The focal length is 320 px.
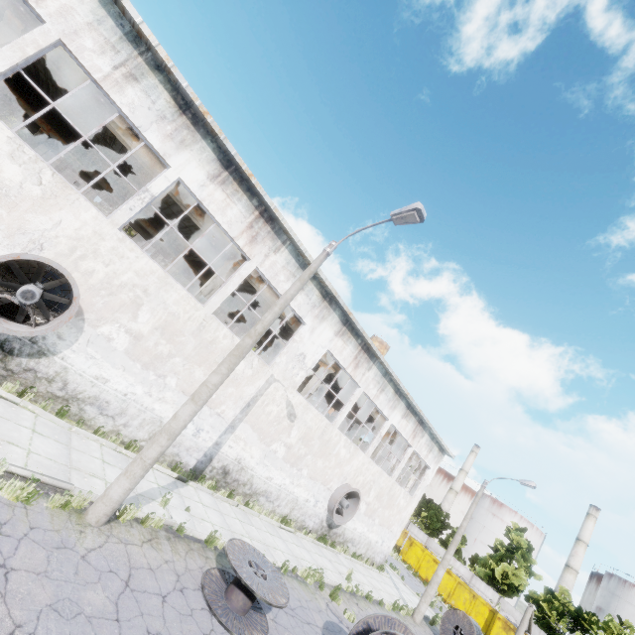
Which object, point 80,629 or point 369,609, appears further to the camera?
point 369,609

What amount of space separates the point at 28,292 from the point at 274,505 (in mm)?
13723

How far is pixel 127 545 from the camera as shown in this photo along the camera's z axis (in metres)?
7.02

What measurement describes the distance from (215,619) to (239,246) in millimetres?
10849

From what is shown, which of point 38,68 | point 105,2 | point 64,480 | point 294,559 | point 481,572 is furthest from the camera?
point 481,572

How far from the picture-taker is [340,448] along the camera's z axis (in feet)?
59.5

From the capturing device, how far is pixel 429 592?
60.6ft

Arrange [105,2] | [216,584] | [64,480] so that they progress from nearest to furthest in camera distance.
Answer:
[64,480] < [216,584] < [105,2]

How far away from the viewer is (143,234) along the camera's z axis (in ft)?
85.9

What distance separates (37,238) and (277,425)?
444 inches

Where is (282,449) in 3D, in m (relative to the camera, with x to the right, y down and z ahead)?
(-1.72, 6.49, 15.55)

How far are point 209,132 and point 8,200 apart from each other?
6.10m

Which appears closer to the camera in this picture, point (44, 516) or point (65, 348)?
point (44, 516)

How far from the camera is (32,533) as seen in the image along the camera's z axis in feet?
18.4

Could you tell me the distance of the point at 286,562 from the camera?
1238 cm

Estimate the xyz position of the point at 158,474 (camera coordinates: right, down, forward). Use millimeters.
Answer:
(-5568, 5499, 11102)

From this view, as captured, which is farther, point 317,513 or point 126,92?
point 317,513

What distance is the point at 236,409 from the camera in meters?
13.6

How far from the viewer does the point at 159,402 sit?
11.6m

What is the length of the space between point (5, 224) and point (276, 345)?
93.1 ft

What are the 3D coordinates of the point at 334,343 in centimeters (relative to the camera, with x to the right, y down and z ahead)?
(89, 135, 1633)

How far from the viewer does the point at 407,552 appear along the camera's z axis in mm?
34844

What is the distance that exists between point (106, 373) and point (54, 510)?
481cm
